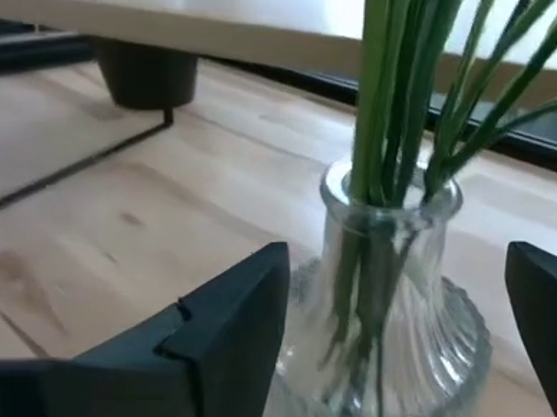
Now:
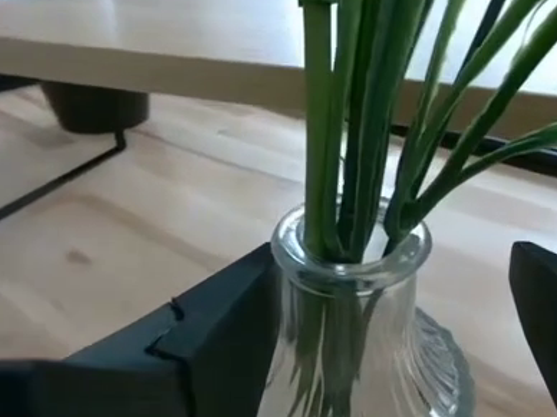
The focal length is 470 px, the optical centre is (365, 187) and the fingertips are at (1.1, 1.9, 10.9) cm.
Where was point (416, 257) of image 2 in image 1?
[449, 208]
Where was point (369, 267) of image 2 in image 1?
[407, 212]
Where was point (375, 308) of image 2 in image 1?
[409, 252]
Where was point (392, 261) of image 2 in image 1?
[428, 208]
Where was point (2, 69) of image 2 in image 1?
[85, 28]
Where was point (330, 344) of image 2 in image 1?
[365, 285]
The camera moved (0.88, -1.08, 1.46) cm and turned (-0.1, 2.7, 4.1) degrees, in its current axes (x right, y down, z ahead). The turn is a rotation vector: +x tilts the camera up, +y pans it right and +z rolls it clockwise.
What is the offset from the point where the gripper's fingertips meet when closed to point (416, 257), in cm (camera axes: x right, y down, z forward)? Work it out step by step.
Match in image 1: (449, 208)
Lens distortion: small
With the camera's turn undone = (449, 208) rotated by (0.1, -2.7, -4.1) degrees = (428, 202)
Shift in y = 202 - 257 = -55 px
Pixels from centre = 202 - 187 = 15 px
Depth = (focal length · move down - pixels from centre · move ahead) / shift = (470 · (-1.08) - 15 · 1.46) / (-55) = (-507.6 - 21.9) / (-55) = -529.5 / (-55) = 9.6 cm
Right of the camera = (x - centre x) · depth / focal length = (416 - 365) · 9.6 / 470 = 1.0 cm
Down from the camera = (y - centre y) · depth / focal length = (257 - 187) · 9.6 / 470 = 1.4 cm
Offset = (right, down, depth) - fingertips = (1.0, 1.4, 9.6) - (1.1, 1.9, 10.9) = (-0.1, -0.5, -1.3) cm
Would the fingertips close on that exact spot? yes
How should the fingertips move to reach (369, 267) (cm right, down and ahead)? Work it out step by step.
Match in image 1: (407, 212)
Lens distortion: small
With the camera's turn undone = (407, 212) rotated by (0.1, -2.7, -4.1) degrees = (386, 209)
Shift in y = 209 - 267 = -58 px
Pixels from centre = 209 - 187 = 22 px
Depth = (focal length · move down - pixels from centre · move ahead) / shift = (470 · (-1.08) - 22 · 1.46) / (-58) = (-507.6 - 32.12) / (-58) = -539.72 / (-58) = 9.3 cm
Right of the camera = (x - centre x) · depth / focal length = (369 - 365) · 9.3 / 470 = 0.1 cm
Down from the camera = (y - centre y) · depth / focal length = (267 - 187) · 9.3 / 470 = 1.6 cm
Offset = (right, down, depth) - fingertips = (0.1, 1.6, 9.3) - (1.1, 1.9, 10.9) = (-1.0, -0.3, -1.6) cm
Would the fingertips close on that exact spot? yes
